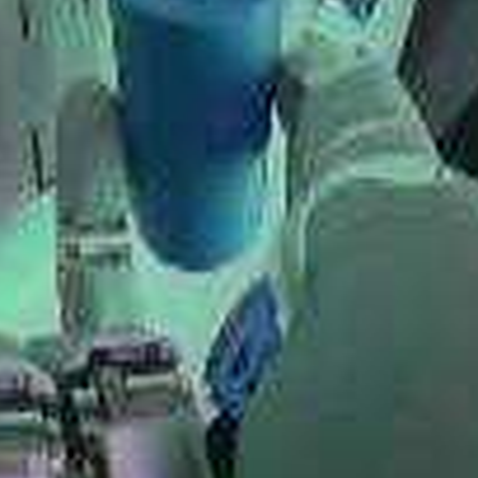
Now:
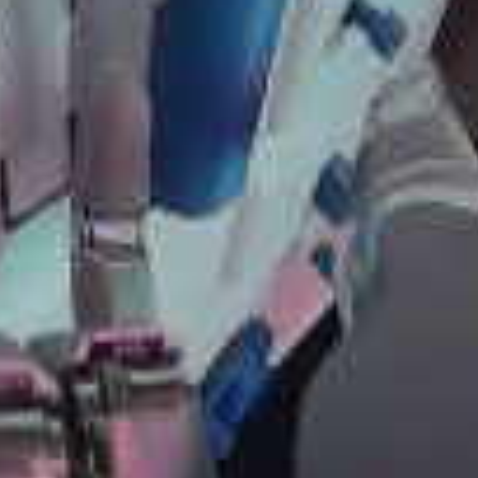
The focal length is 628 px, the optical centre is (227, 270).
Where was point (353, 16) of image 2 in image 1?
out of view
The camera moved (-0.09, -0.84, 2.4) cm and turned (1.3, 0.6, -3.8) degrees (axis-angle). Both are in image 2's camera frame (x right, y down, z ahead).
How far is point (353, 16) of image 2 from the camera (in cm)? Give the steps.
Match in image 1: out of view, so can't triangulate
Estimated depth ~ 19.8 cm
